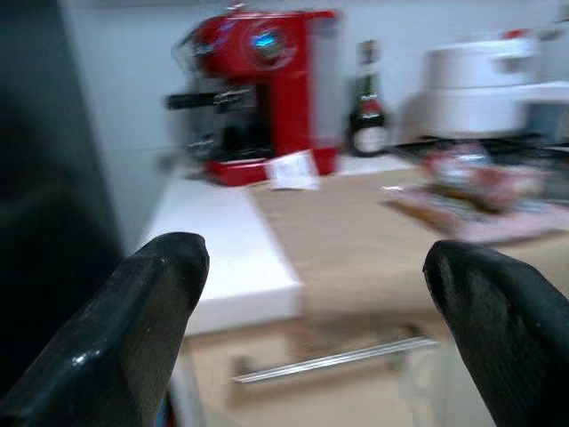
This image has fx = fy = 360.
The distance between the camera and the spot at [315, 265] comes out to 35.4 cm.
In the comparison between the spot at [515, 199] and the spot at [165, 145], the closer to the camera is the spot at [515, 199].
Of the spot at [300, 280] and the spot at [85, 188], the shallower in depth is the spot at [300, 280].
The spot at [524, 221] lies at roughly 37.5 cm from the camera.
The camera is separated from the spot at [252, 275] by 34.5 cm.
